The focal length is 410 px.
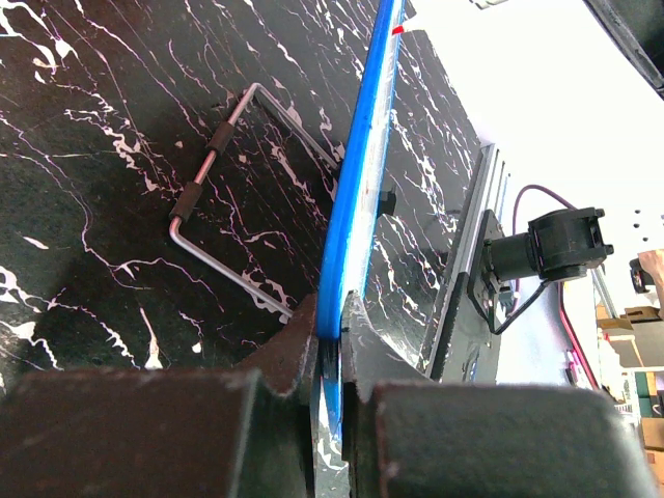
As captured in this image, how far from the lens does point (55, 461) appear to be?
29mm

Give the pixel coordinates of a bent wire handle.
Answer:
(204, 167)

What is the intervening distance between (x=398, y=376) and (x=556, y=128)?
2.664ft

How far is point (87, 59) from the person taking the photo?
0.728ft

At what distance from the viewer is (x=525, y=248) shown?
53.7cm

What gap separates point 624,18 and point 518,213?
65.5 cm

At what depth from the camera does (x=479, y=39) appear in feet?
2.254

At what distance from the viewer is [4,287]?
172 mm

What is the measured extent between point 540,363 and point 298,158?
23.13 inches

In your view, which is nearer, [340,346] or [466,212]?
[340,346]

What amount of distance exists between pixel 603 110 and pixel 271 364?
82.4 centimetres

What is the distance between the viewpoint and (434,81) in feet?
2.049

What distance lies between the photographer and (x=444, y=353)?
0.436 meters

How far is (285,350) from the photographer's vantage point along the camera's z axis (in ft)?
0.315

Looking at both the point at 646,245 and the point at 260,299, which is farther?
the point at 646,245

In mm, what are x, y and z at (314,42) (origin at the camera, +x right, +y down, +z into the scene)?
(-18, -208, 397)

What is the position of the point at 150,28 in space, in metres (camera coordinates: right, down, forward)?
(-0.117, -0.144, 0.257)

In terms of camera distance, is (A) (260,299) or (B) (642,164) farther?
(B) (642,164)
